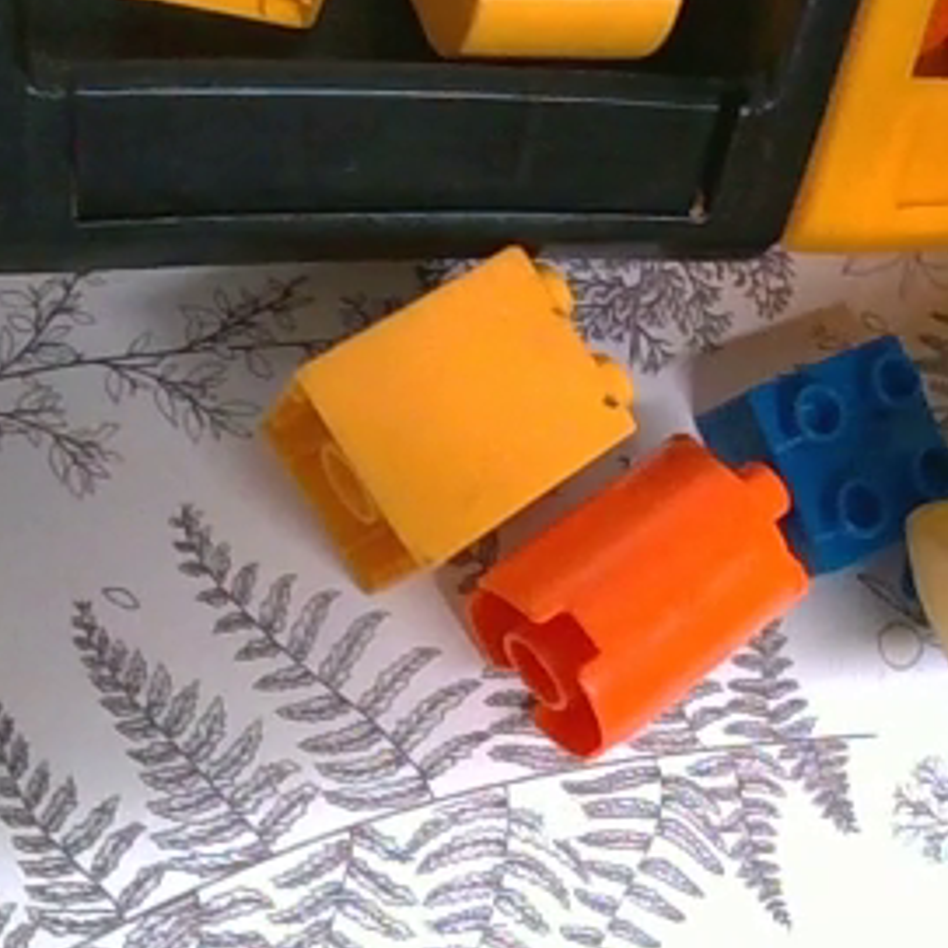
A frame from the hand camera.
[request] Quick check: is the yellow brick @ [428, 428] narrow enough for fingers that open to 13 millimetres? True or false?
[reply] False.
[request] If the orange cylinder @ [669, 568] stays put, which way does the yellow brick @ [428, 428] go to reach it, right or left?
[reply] Right.
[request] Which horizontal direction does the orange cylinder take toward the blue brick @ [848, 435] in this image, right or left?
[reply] Right.
